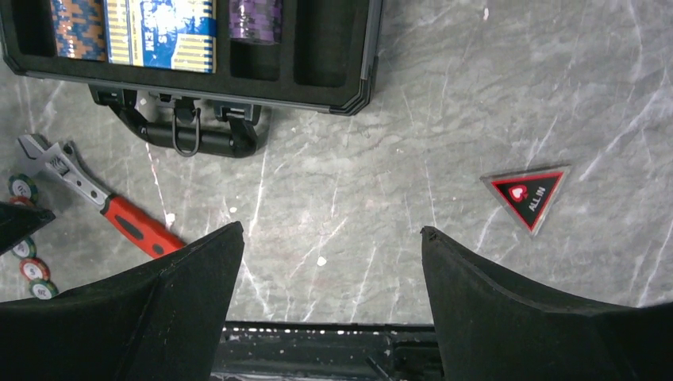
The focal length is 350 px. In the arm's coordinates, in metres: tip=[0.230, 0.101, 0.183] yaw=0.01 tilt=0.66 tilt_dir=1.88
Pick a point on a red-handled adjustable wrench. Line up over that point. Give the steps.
Red-handled adjustable wrench: at (52, 160)
Where the gripper would land: (381, 164)
Offset right in the image ~ -0.357 m
Offset up in the image ~ -0.003 m
Image right, in the arm's axes = (cos(yaw), sin(yaw)) = (cos(0.01), sin(0.01)) = (1.000, 0.010)
Image up, in the arm's axes = (-sin(yaw), cos(yaw)) = (-0.010, 1.000)
Move = offset right * image right + offset up * image up = -0.357 * (1.000, 0.010) + (-0.003) * (-0.010, 1.000) = (-0.357, -0.007) m
Goal = tip + move = (0.230, 0.101) + (-0.357, -0.007) = (-0.127, 0.094) m
Distance to move = sqrt((-0.357)**2 + (-0.007)**2) = 0.357 m
Lined up already (within 0.02 m)? 0.357 >= 0.02, so no
